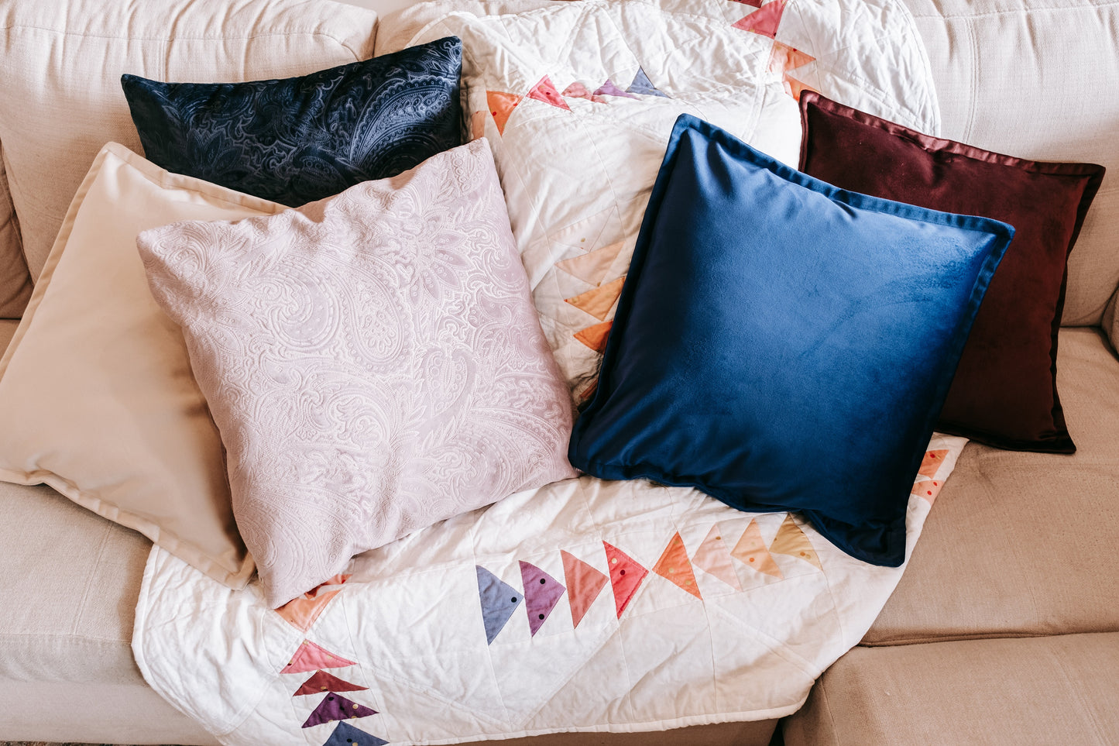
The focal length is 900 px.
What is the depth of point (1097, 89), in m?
1.282
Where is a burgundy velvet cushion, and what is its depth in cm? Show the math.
Position in the image: (1018, 283)
Endpoints: (814, 92), (1076, 448)
Size in the image = √((1076 - 814)² + (448 - 92)²) = 442 px
Real size ≈ 58.9 cm
Depth = focal length · real size / size in the image = 900 · 58.9 / 442 = 119.9 cm
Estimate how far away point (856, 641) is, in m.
1.059
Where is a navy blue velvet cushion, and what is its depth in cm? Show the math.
Position in the image: (784, 341)
Endpoints: (609, 479), (928, 210)
Size in the image = √((928 - 609)² + (479 - 210)²) = 417 px
Real size ≈ 49.3 cm
Depth = focal length · real size / size in the image = 900 · 49.3 / 417 = 106.4 cm
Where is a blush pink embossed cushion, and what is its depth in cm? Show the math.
Position in the image: (366, 362)
Endpoints: (329, 577), (393, 177)
Size in the image = √((393 - 329)² + (577 - 177)²) = 405 px
Real size ≈ 46.1 cm
Depth = focal length · real size / size in the image = 900 · 46.1 / 405 = 102.4 cm
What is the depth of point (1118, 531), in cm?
112.2
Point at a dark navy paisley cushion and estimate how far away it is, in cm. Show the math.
Position in the image: (306, 123)
Endpoints: (141, 140), (457, 107)
Size in the image = √((457 - 141)² + (140 - 107)²) = 318 px
Real size ≈ 41.4 cm
Depth = focal length · real size / size in the image = 900 · 41.4 / 318 = 117.2 cm
